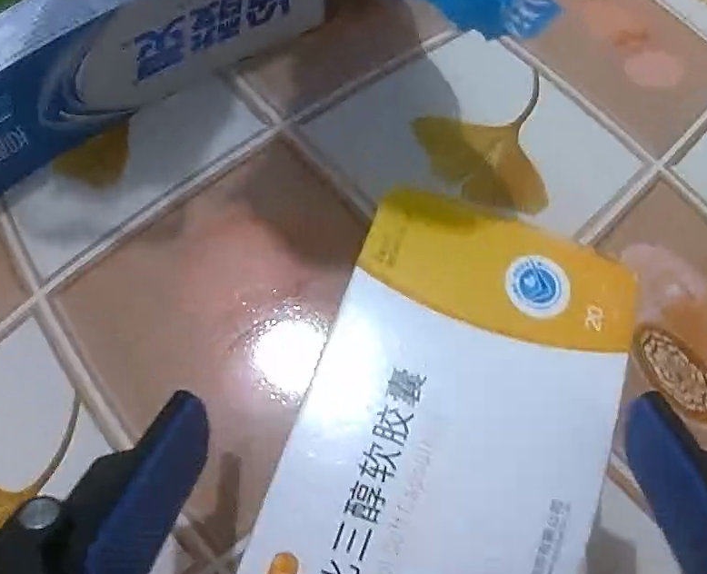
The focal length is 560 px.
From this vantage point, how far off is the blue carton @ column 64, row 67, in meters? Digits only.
0.156
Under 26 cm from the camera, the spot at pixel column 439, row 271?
yes
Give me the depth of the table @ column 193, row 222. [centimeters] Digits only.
17.3
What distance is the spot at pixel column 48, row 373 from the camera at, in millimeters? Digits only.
152
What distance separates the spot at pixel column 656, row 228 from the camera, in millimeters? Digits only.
180
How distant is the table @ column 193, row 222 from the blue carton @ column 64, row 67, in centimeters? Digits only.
6.9
